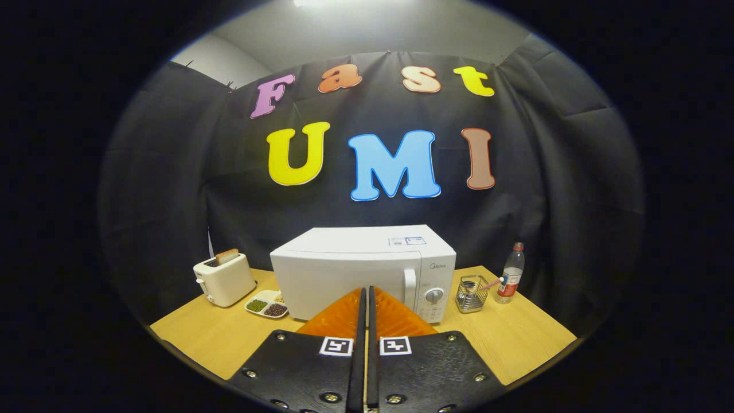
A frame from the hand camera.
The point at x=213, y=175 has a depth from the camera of 709mm.
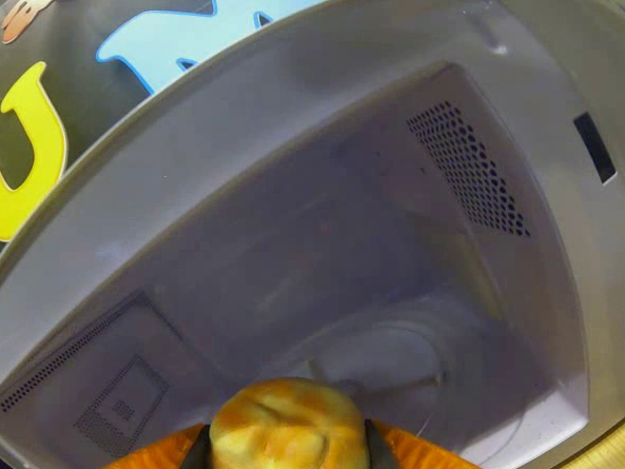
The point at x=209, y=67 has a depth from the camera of 68mm.
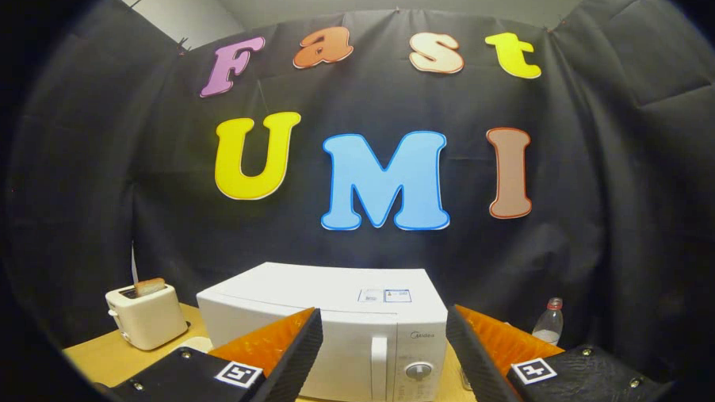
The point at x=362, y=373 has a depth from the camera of 297mm.
